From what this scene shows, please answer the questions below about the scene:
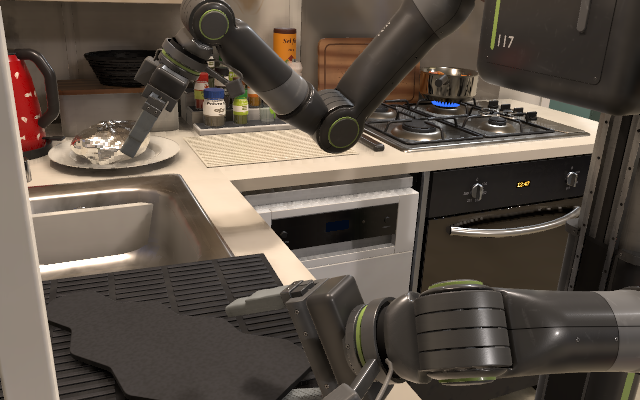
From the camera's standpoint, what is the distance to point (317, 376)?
1.638 ft

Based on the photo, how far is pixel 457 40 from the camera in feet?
6.818

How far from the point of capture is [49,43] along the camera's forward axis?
1.560m

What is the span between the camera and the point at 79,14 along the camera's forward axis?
1.566 meters

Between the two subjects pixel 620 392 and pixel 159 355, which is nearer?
pixel 159 355

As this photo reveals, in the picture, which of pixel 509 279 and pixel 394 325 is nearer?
pixel 394 325

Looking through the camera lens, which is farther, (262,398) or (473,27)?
(473,27)

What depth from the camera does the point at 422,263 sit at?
1568mm

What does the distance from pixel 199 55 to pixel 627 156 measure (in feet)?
2.216

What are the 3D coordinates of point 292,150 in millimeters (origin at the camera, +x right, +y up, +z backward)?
(-69, 125, -1457)

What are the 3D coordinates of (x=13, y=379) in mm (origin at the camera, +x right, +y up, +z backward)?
(-144, -84, -271)

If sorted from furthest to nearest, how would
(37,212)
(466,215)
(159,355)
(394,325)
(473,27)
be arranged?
1. (473,27)
2. (466,215)
3. (37,212)
4. (159,355)
5. (394,325)

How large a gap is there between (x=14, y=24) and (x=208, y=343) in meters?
1.271

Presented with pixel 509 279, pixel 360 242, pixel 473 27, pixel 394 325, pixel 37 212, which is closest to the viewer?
pixel 394 325

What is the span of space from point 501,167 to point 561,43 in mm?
842

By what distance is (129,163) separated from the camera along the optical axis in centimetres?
126.6

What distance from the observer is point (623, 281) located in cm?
94.2

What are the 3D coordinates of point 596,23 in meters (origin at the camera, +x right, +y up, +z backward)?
(0.332, 0.212, -0.695)

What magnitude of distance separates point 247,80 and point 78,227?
0.492 m

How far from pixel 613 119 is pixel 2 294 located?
0.921 metres

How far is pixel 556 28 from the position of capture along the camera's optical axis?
75.0 cm

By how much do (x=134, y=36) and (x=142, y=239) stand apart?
0.728 m

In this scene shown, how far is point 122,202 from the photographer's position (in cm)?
116.8
